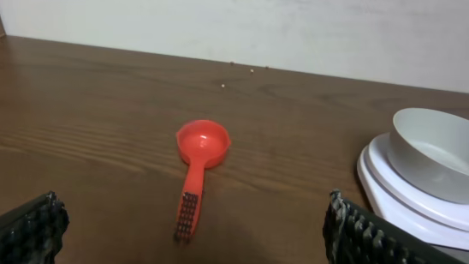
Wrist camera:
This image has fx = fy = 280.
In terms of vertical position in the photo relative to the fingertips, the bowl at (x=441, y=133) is further up.
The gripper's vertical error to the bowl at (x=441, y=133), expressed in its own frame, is 94 mm down.
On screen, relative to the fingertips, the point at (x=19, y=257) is lower.
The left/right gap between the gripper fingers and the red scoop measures 8 mm right.
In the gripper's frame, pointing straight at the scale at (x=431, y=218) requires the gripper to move down.
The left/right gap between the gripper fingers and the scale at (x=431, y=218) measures 231 mm right.
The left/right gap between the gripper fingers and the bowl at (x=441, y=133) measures 294 mm right.
